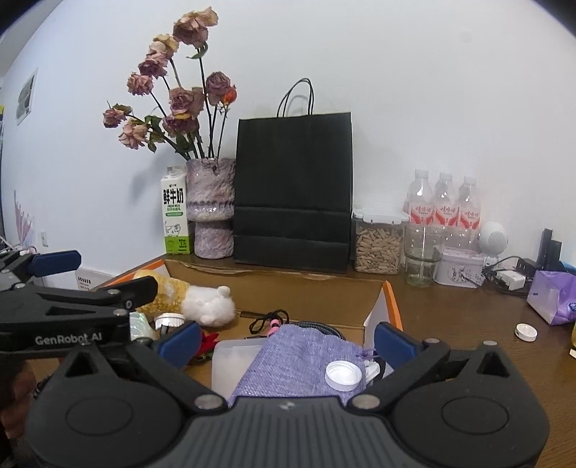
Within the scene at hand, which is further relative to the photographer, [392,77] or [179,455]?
[392,77]

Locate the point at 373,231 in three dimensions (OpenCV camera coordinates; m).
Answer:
(0.169, -0.057, 0.520)

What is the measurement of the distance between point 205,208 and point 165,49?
403mm

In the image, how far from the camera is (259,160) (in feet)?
1.792

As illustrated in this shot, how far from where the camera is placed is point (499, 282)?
0.459 m

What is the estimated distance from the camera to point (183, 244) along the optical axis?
0.675 meters

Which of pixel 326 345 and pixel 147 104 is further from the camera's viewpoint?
pixel 147 104

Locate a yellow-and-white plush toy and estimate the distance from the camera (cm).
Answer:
[202,300], 31.7 cm

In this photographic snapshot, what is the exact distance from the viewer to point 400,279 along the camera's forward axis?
20.23 inches

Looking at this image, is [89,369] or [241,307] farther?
[241,307]

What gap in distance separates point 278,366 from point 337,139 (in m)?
0.438

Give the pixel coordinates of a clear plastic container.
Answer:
(233,363)

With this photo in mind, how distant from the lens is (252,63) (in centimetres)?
57.5

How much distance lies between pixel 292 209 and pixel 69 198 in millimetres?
1120

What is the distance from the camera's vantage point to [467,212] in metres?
0.505

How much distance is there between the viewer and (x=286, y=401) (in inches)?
2.23

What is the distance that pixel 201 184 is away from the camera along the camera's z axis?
576 mm

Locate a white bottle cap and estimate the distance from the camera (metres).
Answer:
[343, 375], 0.201 metres

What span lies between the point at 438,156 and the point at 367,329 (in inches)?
18.48

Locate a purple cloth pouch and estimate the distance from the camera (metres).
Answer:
(298, 360), 0.217 metres

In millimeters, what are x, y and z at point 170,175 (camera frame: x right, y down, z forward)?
(-312, -221, 633)
